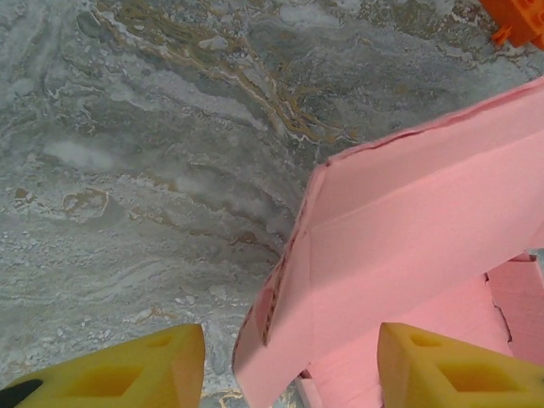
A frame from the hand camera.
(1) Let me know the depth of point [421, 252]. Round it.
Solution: About 14cm.
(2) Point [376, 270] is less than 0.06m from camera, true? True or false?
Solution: False.
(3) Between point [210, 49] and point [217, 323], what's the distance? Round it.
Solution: About 16cm.
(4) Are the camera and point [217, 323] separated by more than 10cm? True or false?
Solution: True.
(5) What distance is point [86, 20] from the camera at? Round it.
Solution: About 20cm.
